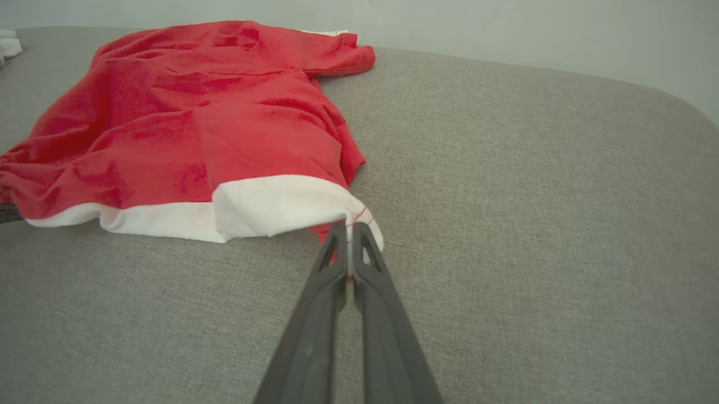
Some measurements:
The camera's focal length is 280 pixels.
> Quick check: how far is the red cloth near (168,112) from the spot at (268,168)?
I'd say 0.123 metres.
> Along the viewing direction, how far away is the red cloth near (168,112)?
Somewhere near 0.196 metres.
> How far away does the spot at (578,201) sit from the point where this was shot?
Roughly 0.192 metres.
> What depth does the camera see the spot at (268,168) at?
It's 0.133 metres away.
